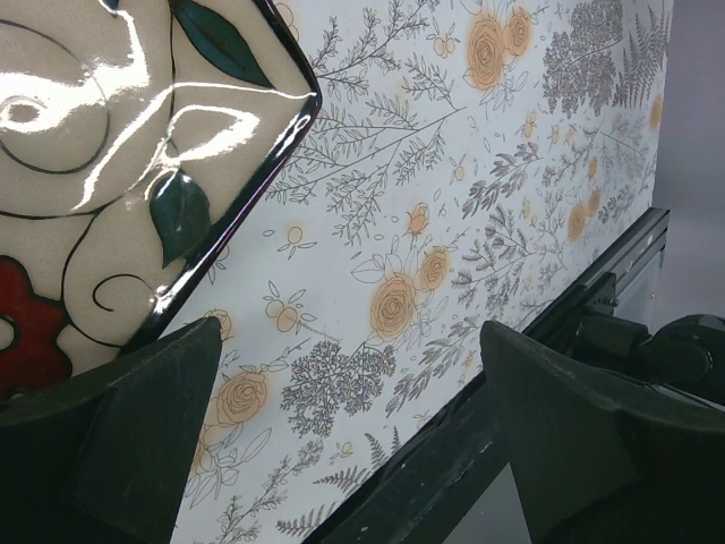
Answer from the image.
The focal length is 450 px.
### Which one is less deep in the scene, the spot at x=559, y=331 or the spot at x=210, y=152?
The spot at x=210, y=152

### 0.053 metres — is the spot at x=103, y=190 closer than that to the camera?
No

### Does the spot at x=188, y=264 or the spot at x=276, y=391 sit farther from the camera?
The spot at x=276, y=391

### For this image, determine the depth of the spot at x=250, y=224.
0.196 metres

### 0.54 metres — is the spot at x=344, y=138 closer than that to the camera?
Yes

